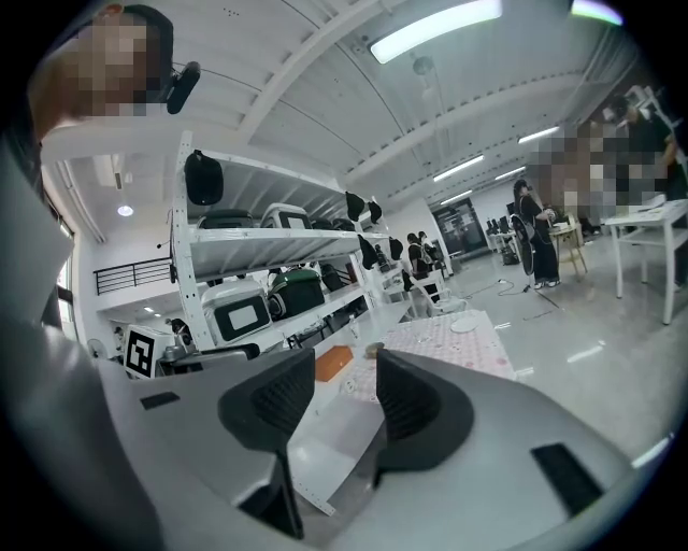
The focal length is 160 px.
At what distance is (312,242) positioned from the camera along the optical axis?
1.13 metres

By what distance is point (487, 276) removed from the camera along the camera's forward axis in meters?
3.15

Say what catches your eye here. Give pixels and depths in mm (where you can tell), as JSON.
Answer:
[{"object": "bowl", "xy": [373, 350]}, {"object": "plate", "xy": [464, 324], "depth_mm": 769}]

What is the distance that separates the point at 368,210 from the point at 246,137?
154.7 cm

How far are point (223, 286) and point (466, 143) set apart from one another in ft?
14.56

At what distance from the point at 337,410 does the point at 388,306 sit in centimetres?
160.3

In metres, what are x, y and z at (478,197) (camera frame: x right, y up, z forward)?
(4.567, 2.538, 4.305)

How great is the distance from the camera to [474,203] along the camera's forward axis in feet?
14.52

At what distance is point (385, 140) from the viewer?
2091mm

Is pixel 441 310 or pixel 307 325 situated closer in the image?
pixel 307 325

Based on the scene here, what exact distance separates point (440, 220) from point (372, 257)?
16.782 feet

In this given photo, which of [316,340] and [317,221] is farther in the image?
[316,340]

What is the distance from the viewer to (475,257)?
15.045 ft

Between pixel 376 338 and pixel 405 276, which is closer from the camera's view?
pixel 376 338

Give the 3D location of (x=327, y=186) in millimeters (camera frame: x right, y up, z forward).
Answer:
(-141, 674, 1191)

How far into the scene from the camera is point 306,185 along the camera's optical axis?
3.569ft

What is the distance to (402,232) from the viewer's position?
5156mm

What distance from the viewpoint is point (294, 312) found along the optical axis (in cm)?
79.7
